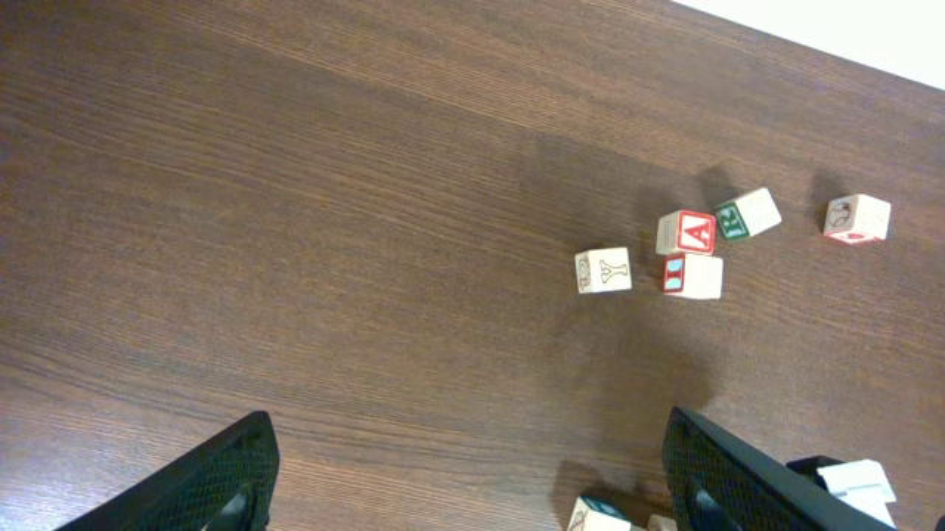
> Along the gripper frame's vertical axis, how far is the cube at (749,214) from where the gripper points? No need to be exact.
5 centimeters down
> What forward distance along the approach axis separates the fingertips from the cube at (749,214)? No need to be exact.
~28 centimeters
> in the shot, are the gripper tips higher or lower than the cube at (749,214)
lower
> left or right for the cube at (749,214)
right
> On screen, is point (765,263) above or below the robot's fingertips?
above
